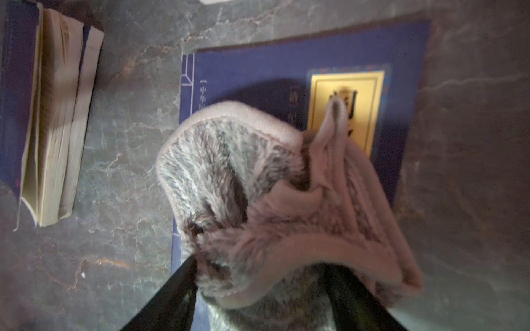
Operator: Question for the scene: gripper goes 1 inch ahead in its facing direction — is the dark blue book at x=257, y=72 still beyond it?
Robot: Yes
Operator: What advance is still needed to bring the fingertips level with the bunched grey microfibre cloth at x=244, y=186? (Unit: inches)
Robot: Around 0.5 inches
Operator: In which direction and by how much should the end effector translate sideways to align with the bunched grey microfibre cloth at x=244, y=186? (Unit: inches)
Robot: 0.4 inches left
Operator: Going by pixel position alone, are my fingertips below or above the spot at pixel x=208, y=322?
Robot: Above
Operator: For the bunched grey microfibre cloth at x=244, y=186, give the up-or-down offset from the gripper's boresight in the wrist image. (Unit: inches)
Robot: 1.5 inches up
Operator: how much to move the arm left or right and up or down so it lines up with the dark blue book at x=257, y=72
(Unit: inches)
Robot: 0.1 inches left, 3.3 inches up
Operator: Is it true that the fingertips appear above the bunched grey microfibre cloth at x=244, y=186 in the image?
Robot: No
